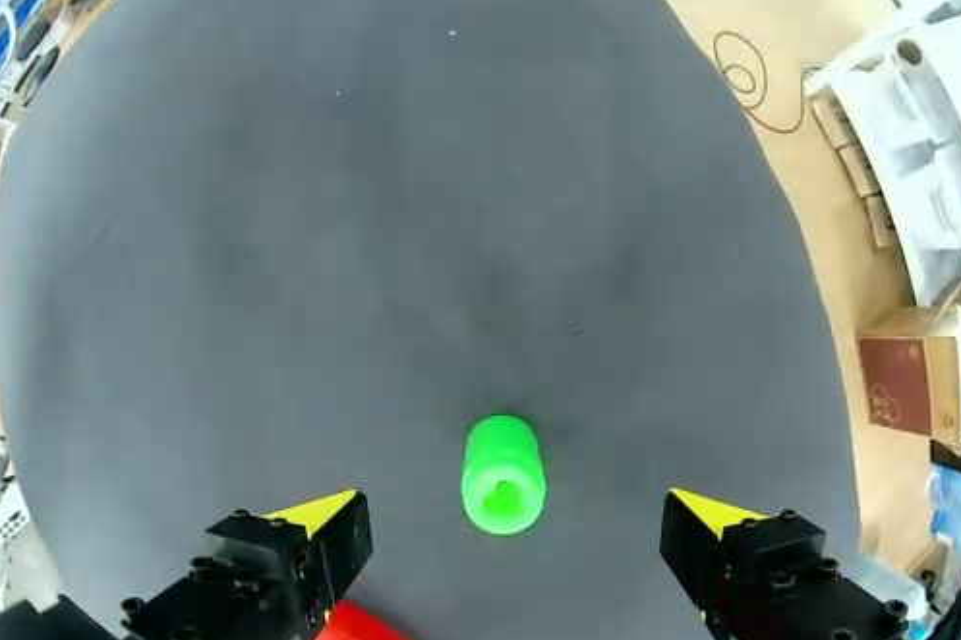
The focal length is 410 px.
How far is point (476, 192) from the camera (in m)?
0.15
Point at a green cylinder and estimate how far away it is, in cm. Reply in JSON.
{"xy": [499, 472], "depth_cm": 10.9}
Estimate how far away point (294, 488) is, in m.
0.15
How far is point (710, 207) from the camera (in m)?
0.16
